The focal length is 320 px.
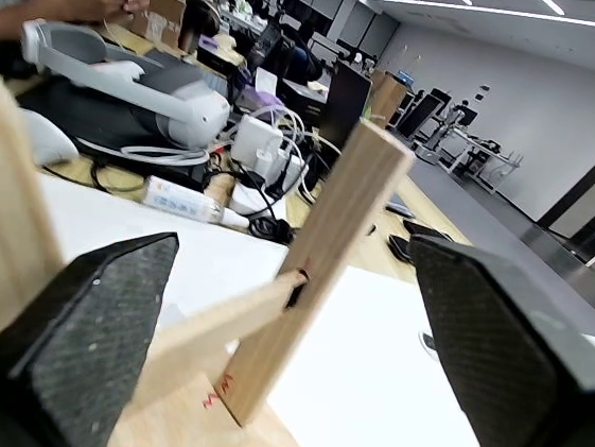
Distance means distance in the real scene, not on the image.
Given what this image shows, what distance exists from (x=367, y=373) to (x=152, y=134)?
17.95 inches

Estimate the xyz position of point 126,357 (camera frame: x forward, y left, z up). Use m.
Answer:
(0.069, 0.037, -0.029)

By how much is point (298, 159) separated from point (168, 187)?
0.233 meters

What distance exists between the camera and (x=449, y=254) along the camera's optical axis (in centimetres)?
7.6

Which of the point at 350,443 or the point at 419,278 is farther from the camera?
the point at 350,443

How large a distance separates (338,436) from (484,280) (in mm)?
275

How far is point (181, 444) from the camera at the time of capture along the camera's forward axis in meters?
0.199

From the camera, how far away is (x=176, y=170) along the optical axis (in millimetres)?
466

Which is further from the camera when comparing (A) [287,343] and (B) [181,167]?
(B) [181,167]

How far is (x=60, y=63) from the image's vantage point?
43.0cm

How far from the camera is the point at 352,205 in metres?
0.164

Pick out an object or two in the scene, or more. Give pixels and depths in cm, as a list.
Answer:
- crossbar (222, 325): 13.9 cm

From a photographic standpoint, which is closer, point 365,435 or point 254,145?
point 365,435

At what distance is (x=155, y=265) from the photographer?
8.0 centimetres

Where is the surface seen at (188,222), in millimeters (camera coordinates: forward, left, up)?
(417, 143, 1)

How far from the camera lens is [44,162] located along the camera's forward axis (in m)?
0.381

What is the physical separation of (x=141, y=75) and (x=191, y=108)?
77mm

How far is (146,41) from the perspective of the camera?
1065 millimetres
